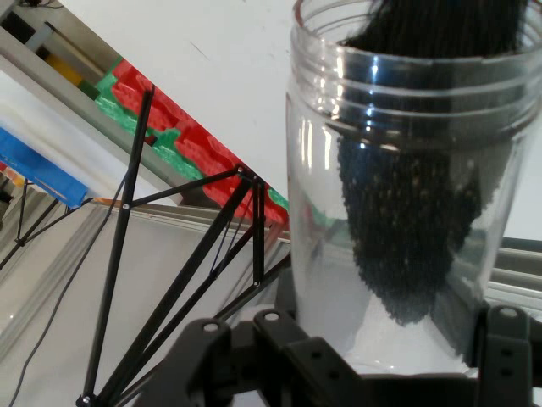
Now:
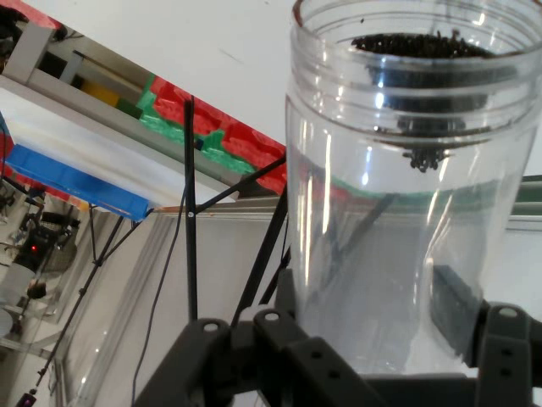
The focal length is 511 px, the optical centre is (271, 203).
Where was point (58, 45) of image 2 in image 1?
[30, 11]
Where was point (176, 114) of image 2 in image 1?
[134, 103]
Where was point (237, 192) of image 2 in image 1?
[180, 197]
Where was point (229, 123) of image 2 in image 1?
[186, 123]
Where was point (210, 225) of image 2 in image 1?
[145, 226]
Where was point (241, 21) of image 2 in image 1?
[215, 17]
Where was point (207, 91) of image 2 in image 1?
[169, 83]
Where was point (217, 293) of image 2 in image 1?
[138, 296]
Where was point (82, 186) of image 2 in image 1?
[21, 159]
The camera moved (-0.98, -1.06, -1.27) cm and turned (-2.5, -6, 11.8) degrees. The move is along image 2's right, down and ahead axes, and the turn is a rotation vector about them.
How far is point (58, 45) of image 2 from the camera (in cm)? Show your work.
Same point in image 1: (30, 11)
Lens distortion: small
Without the rotation = (30, 11) rotated by (2.5, 6, -11.8) degrees = (55, 42)
Parallax in x = 55 - 58 = -3 px, too small to triangulate
Depth ~ 252.8 cm
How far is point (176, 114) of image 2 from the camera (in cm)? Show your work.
Same point in image 1: (134, 103)
Lens distortion: small
Without the rotation = (134, 103) rotated by (2.5, 6, -11.8) degrees = (169, 107)
Parallax in x = 169 - 176 = -7 px, too small to triangulate
Depth ~ 97.9 cm
